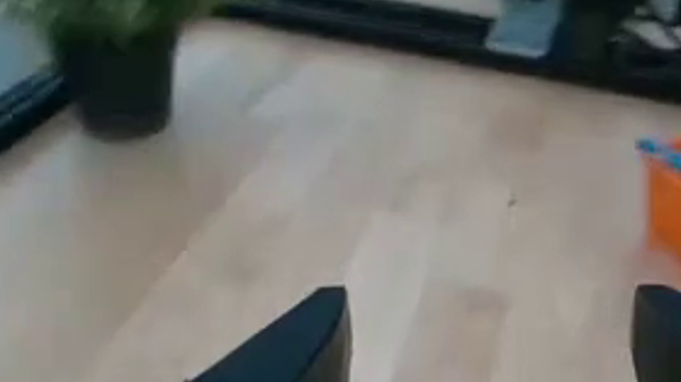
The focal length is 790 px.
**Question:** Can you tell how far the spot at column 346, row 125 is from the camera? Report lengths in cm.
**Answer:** 59.2 centimeters.

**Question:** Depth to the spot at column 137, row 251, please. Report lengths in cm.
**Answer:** 47.0 centimeters.

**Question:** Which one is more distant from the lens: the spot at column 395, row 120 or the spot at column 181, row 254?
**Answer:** The spot at column 395, row 120.

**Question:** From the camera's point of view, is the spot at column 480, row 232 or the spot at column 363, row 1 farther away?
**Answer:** The spot at column 363, row 1.

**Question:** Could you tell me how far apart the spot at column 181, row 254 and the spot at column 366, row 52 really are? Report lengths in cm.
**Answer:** 30.1 centimeters.

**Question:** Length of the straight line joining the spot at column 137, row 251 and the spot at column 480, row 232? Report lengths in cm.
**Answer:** 20.5 centimeters.

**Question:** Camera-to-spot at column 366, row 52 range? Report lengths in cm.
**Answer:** 69.7 centimeters.

